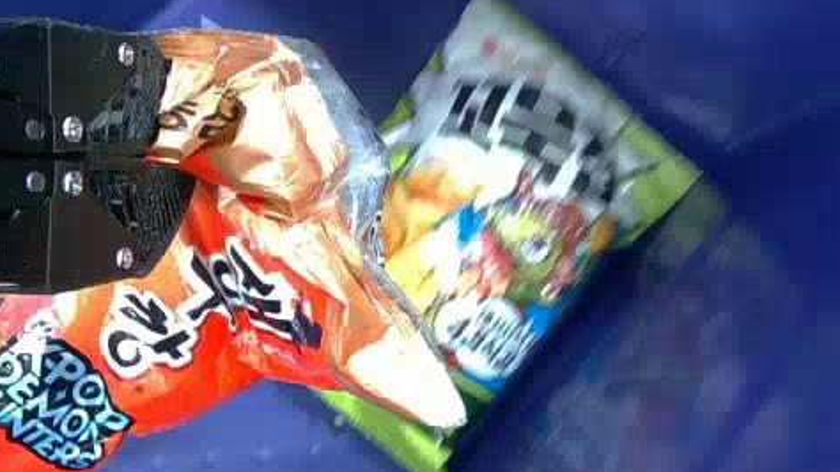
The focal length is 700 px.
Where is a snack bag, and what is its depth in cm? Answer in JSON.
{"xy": [528, 174], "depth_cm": 29.4}
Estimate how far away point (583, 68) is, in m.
0.31
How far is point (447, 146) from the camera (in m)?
0.30
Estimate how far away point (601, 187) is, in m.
0.29
